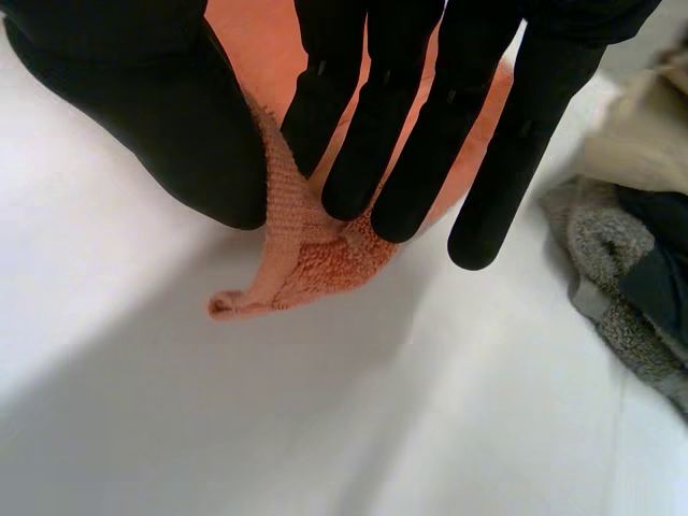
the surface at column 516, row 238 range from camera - 0.25m
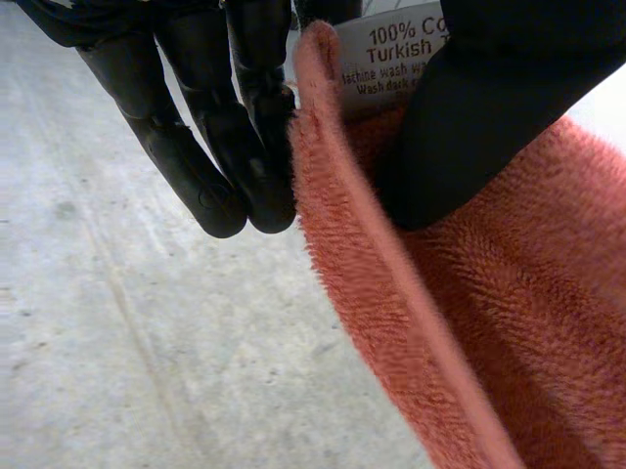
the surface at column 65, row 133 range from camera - 0.44m
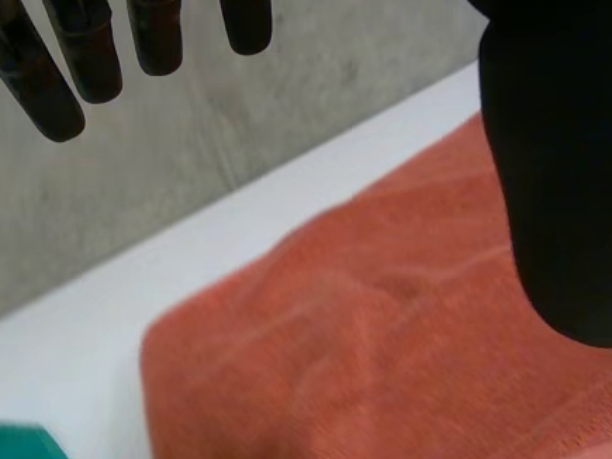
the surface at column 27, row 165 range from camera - 0.57m
